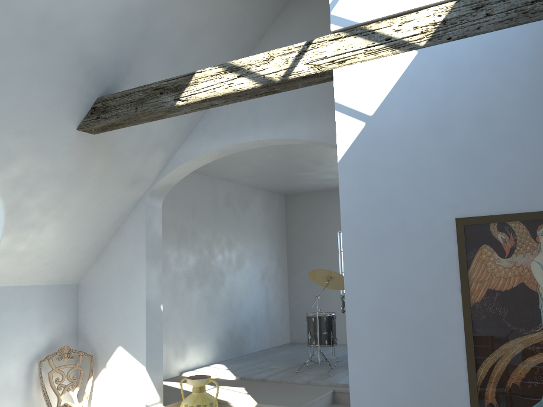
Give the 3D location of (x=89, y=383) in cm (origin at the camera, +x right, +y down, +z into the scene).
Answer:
(-195, 193, 565)

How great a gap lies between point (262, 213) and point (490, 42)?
7.22 m

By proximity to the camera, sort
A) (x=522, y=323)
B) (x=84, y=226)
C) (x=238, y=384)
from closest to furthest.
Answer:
(x=522, y=323)
(x=84, y=226)
(x=238, y=384)

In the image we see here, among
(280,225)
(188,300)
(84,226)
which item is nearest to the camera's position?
(84,226)

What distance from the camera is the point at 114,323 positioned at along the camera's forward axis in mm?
5716

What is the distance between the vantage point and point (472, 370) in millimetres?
2715

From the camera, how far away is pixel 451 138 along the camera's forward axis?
114 inches

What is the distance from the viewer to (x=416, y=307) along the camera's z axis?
2901 mm

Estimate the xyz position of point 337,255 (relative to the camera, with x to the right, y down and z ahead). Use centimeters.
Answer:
(127, 99, 1003)

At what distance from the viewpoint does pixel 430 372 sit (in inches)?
111

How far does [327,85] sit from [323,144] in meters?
0.53

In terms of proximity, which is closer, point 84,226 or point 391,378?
point 391,378

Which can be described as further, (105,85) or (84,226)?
(84,226)

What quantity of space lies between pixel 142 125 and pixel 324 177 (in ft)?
14.8

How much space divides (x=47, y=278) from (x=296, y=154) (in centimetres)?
344

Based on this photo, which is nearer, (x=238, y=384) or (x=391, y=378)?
(x=391, y=378)

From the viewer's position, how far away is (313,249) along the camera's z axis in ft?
33.8

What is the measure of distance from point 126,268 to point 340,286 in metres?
3.16

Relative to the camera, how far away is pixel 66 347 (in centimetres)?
566

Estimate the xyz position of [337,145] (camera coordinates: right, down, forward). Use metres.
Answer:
(0.41, -0.36, 3.24)

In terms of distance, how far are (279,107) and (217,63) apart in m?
0.72

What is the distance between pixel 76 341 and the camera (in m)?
5.95

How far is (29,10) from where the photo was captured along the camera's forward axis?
351cm
